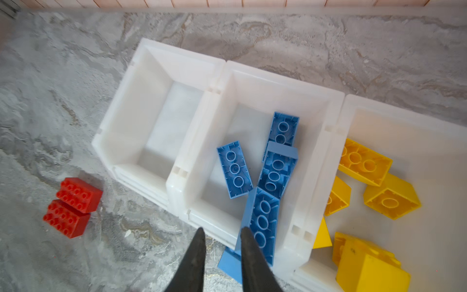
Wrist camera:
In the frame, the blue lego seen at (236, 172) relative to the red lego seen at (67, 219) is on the right.
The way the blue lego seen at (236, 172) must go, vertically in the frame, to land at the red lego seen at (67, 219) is down.
